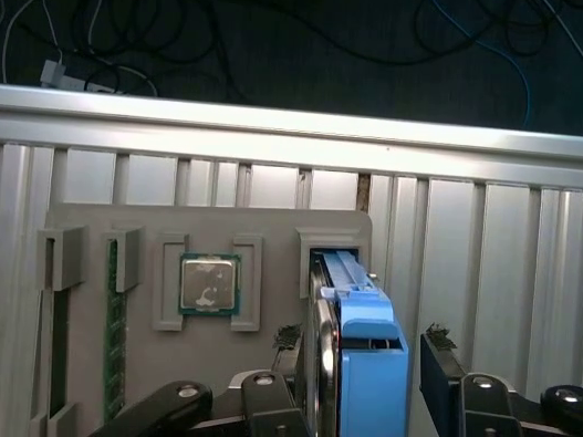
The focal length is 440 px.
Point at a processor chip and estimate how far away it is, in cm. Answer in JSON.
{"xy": [209, 276], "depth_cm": 26.4}
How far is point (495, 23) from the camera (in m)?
1.117
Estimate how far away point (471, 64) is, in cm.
111.3
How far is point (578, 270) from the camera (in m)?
0.300
